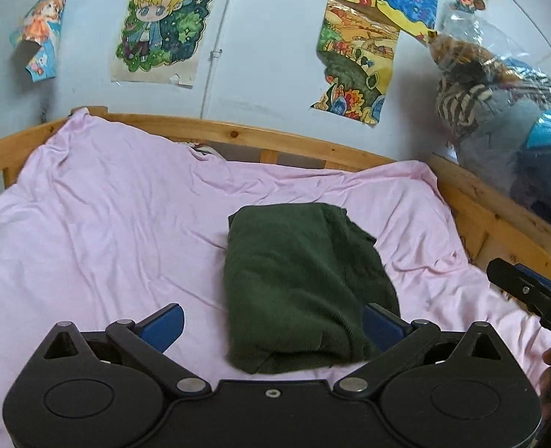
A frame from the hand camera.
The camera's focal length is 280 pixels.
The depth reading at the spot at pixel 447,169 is 79 cm.
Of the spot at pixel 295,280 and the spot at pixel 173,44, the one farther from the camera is the spot at pixel 173,44.
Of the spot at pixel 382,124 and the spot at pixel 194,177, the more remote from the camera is the spot at pixel 382,124.
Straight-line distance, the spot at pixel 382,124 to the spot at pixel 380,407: 95 cm.
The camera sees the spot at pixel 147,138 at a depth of 59 cm.
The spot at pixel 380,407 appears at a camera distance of 5 cm.
